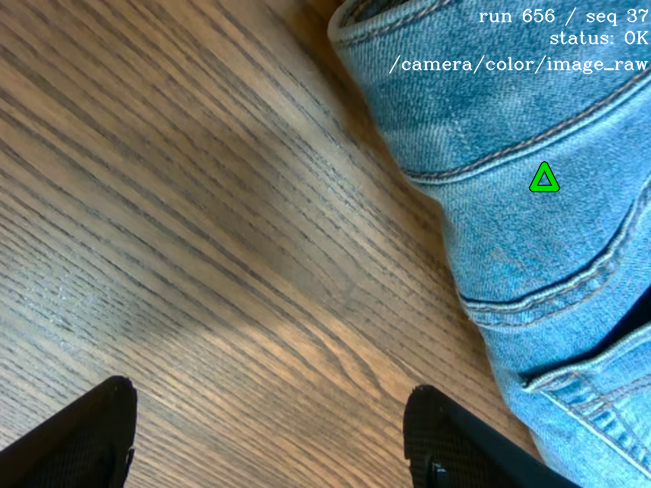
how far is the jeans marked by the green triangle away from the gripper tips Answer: 7.8 cm.
